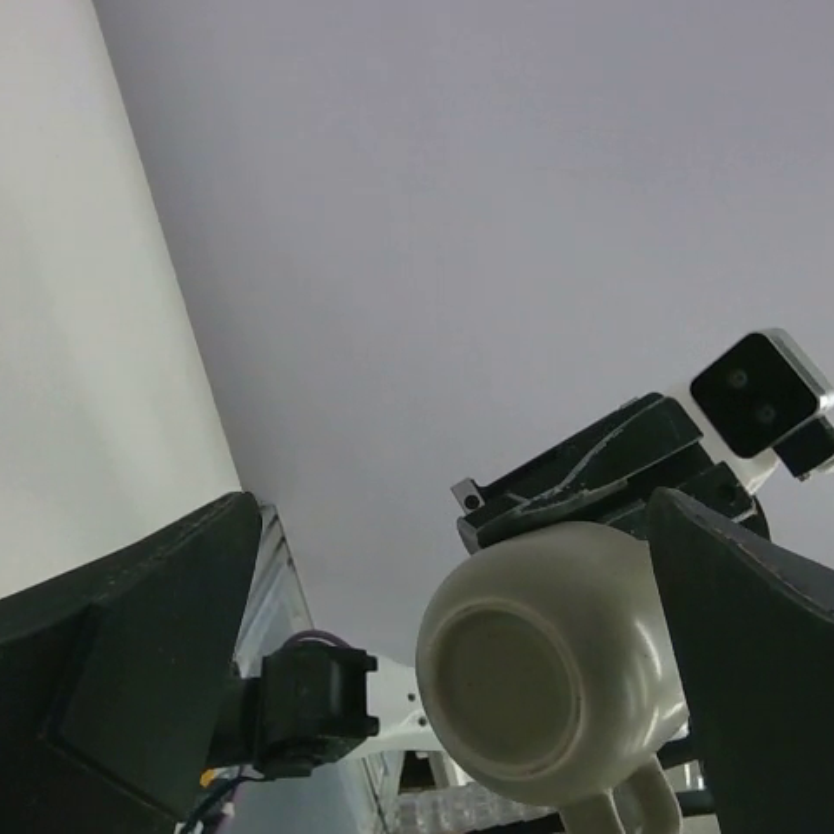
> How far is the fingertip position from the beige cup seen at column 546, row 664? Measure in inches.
1.6in
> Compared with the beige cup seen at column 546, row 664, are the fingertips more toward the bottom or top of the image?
top
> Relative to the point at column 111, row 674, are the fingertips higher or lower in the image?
higher
